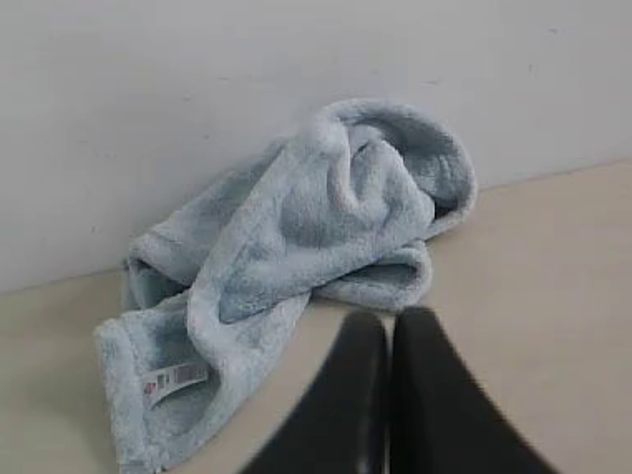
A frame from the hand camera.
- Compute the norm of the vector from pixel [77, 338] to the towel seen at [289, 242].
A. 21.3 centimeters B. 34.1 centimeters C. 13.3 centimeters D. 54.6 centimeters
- A
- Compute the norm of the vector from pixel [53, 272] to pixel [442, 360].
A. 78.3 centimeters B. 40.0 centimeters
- A
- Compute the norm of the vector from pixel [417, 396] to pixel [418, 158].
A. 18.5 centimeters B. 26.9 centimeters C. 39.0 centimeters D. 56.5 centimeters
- D
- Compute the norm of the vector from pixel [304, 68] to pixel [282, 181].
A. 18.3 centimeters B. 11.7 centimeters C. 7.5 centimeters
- B
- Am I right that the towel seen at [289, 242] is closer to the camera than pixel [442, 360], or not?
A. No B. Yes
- A
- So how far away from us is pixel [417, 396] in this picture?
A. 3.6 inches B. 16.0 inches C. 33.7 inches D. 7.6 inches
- A
